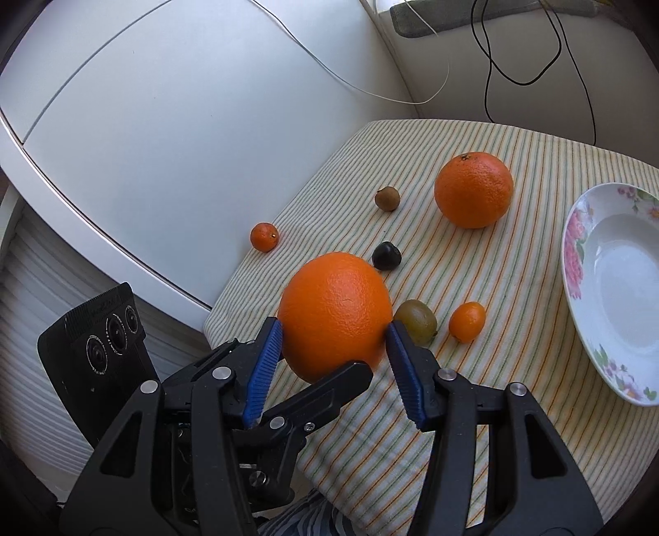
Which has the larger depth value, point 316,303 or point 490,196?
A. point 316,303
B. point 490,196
B
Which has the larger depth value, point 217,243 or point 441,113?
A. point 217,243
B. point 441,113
B
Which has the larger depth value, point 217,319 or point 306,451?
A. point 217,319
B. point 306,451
A
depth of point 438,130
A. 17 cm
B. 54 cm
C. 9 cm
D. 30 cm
D
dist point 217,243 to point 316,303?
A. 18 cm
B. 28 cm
B
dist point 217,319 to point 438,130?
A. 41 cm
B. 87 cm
A
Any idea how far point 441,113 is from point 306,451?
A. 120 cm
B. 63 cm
B
